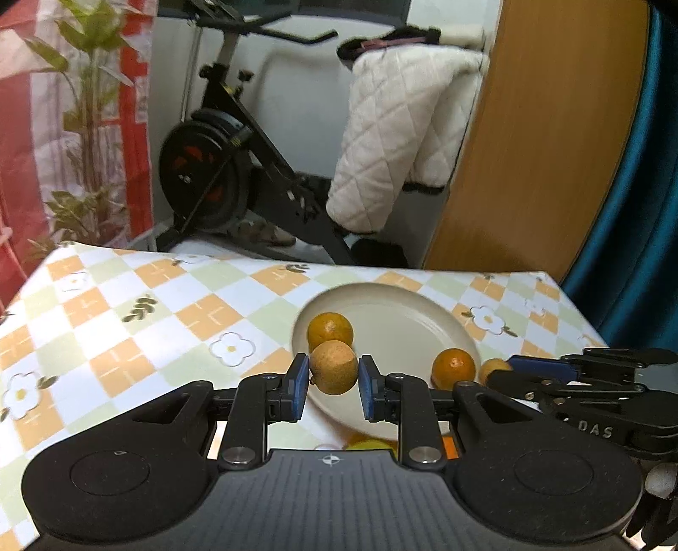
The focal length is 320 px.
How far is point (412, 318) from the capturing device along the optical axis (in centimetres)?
35.7

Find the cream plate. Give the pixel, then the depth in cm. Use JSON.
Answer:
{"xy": [407, 314], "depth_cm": 36.1}

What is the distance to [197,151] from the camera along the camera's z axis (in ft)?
3.34

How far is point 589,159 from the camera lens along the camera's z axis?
0.41m

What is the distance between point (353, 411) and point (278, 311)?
0.14 m

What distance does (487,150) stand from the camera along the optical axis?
0.49 m

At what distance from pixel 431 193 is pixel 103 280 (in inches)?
28.92

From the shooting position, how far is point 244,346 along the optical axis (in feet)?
0.99

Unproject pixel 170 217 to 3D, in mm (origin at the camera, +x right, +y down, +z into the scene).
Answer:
(-738, -316, 1294)

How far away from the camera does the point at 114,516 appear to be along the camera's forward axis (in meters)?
0.03

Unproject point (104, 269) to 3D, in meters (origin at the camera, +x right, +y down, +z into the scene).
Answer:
(-0.303, -0.023, 0.343)

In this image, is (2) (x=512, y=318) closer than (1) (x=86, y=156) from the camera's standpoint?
Yes

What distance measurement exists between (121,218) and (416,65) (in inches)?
36.23

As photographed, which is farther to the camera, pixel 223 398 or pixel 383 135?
pixel 383 135

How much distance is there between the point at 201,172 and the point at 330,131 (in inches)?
20.56

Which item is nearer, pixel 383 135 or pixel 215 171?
pixel 383 135

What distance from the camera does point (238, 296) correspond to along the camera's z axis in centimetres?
35.4

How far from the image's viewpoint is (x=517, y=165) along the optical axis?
1.580 feet
